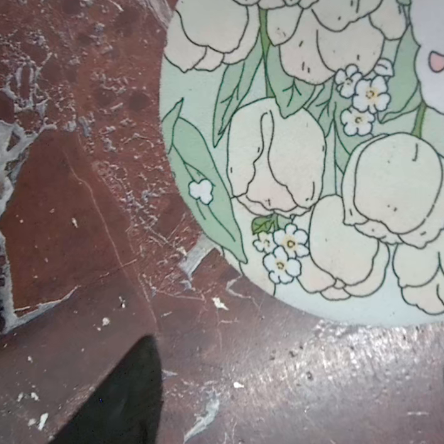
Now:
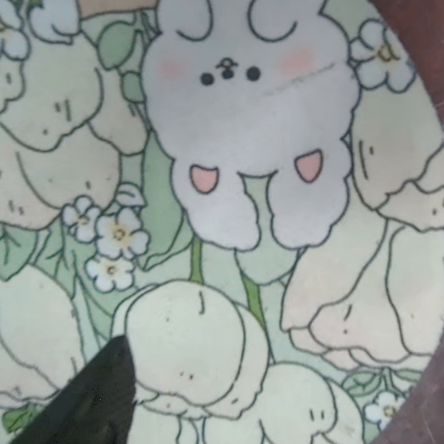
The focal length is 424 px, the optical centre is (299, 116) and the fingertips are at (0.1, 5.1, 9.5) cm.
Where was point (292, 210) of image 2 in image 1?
out of view
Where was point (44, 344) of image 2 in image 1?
[297, 169]
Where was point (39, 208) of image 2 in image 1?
[321, 69]
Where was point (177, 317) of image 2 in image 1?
[396, 161]
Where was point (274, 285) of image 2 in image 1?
out of view
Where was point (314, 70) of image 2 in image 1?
out of view
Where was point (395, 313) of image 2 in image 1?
out of view
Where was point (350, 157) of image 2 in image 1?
out of view
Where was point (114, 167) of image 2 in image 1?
[378, 47]
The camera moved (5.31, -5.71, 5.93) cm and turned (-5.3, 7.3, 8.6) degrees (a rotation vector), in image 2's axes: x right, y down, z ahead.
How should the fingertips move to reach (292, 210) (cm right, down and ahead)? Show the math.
In image 1: out of view, so can't triangulate
Depth by eye ≈ 11.1 cm
Right of the camera ≈ -0.2 cm
Down from the camera ≈ 2.3 cm
From the fingertips = (right, down, depth) - fingertips = (-0.2, 2.3, 11.1) - (0.1, 5.1, 9.5) = (-0.3, -2.8, 1.6) cm
Would closing now pinch that exact spot? no
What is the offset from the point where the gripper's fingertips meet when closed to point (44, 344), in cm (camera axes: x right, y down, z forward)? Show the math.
In image 1: (297, 169)
Lens distortion: small
Without the rotation = (297, 169) rotated by (5.3, -7.3, -8.6) degrees = (248, 134)
Parallax in y = 134 - 344 = -210 px
Pixels from centre = 134 - 116 = 18 px
Depth = (focal length · move down - pixels from centre · move ahead) / parallax = (424 · (-5.71) - 18 · 5.93) / (-210) = (-2421.04 - 106.74) / (-210) = -2527.78 / (-210) = 12.0 cm
Right of the camera ≈ -7.2 cm
Down from the camera ≈ 6.0 cm
From the fingertips = (right, down, depth) - fingertips = (-7.2, 6.0, 12.0) - (0.1, 5.1, 9.5) = (-7.3, 0.9, 2.5) cm
Would closing now pinch that exact spot? no
